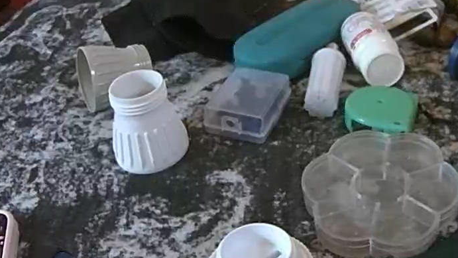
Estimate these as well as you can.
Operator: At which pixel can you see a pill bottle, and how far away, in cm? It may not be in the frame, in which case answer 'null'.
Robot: x=372, y=48, 38.3 cm
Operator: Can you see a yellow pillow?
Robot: no
